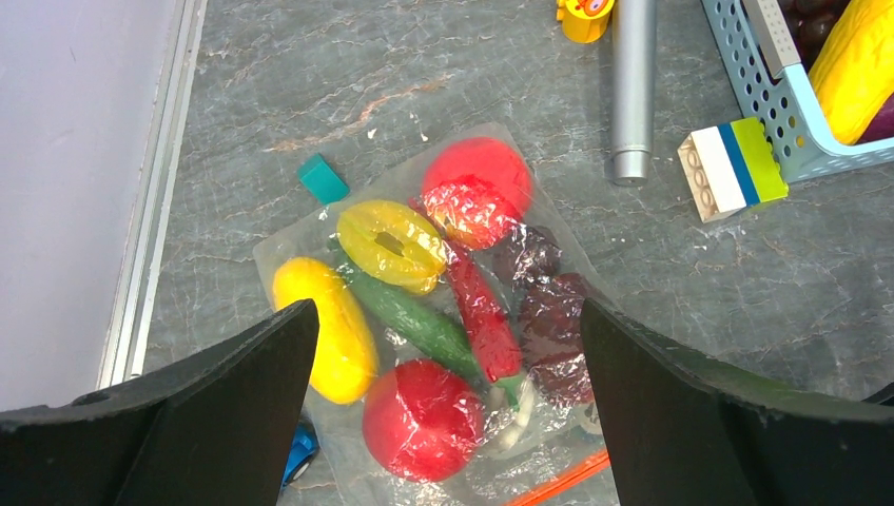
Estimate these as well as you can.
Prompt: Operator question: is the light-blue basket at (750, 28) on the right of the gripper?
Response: yes

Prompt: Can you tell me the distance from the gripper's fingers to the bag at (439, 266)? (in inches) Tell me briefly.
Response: About 6.8in straight-line.

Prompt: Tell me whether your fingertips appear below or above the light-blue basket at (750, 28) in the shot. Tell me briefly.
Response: The fingertips appear below the light-blue basket at (750, 28) in the shot.

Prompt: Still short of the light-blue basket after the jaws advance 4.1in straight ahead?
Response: yes

